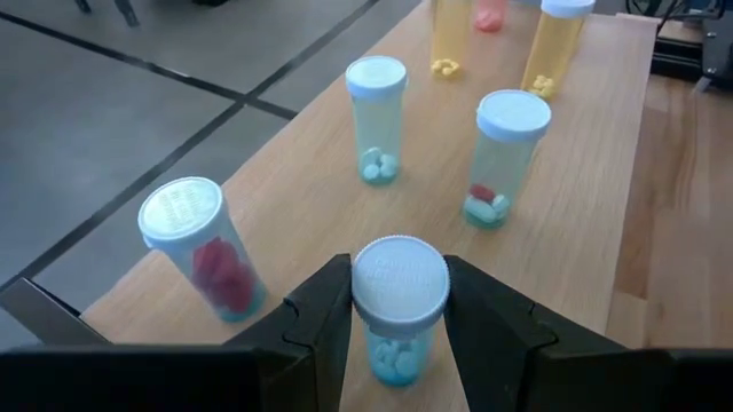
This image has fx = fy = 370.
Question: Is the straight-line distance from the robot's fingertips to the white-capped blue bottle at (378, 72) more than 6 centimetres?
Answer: Yes.

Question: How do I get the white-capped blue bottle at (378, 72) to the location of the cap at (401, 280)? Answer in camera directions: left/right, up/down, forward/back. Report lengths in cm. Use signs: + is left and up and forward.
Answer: (-0.4, -7.7, -6.3)

